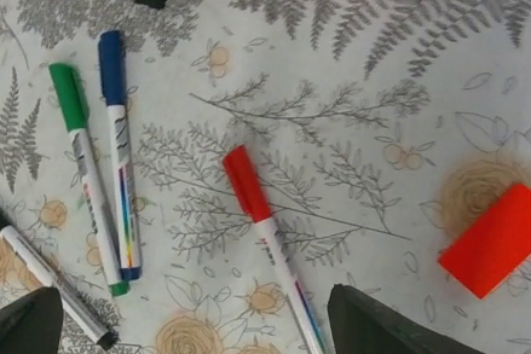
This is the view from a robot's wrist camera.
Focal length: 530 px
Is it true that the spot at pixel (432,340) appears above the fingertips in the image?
No
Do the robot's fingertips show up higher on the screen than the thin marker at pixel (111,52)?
No
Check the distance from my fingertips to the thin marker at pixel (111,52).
About 194 millimetres
